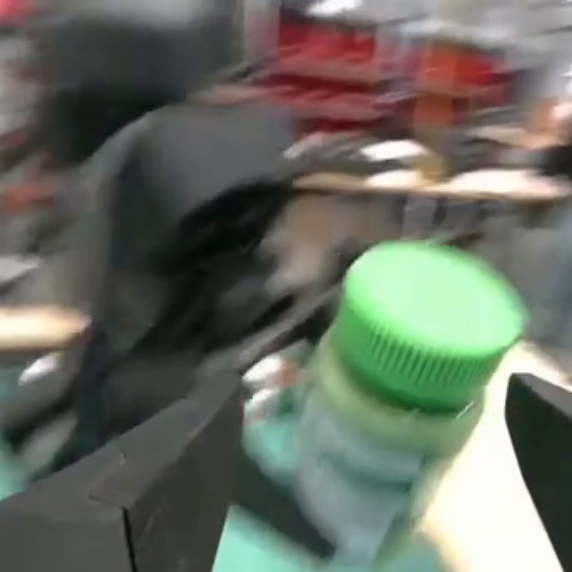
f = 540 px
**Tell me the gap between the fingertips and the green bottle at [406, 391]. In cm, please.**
1.7 cm

